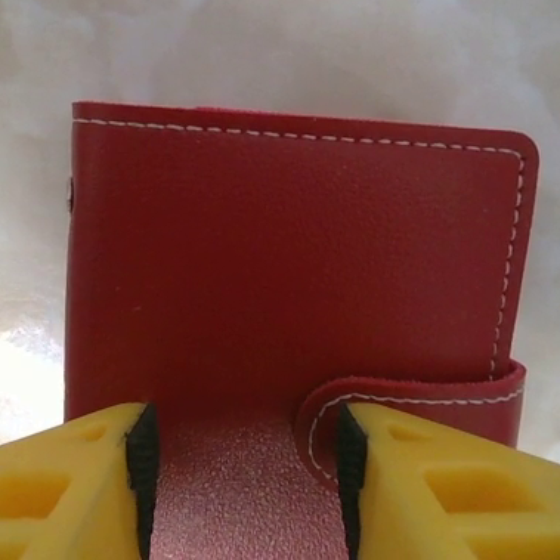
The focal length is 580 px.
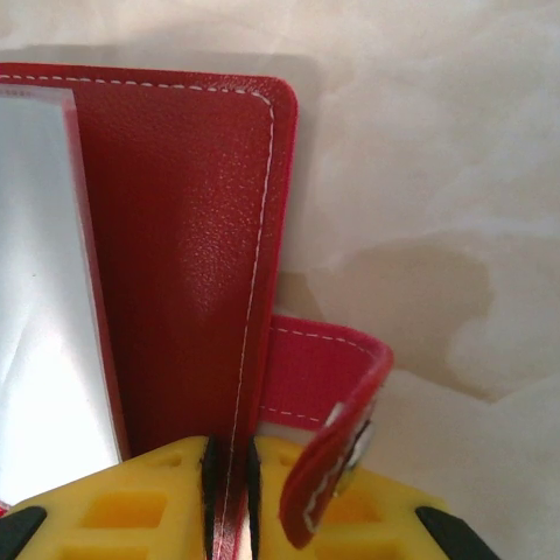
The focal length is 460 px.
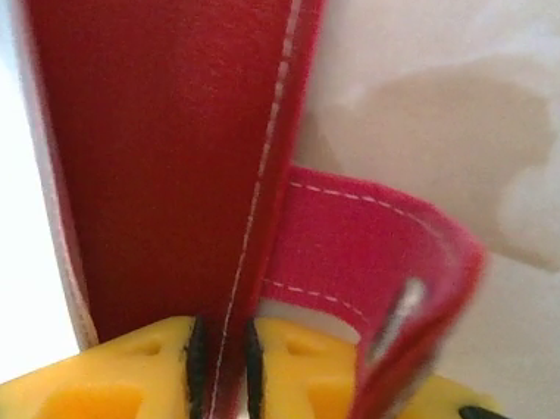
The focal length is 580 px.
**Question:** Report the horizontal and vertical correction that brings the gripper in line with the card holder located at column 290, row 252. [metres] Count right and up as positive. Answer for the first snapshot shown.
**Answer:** [+0.006, +0.027]

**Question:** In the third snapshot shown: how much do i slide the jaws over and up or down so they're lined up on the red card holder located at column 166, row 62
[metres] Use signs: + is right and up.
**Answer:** [-0.009, +0.044]

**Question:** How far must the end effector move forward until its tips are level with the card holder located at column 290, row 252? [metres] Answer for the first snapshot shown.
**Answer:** 0.011

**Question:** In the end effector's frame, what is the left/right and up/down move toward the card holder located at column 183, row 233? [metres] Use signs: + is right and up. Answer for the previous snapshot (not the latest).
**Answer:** [-0.009, +0.043]

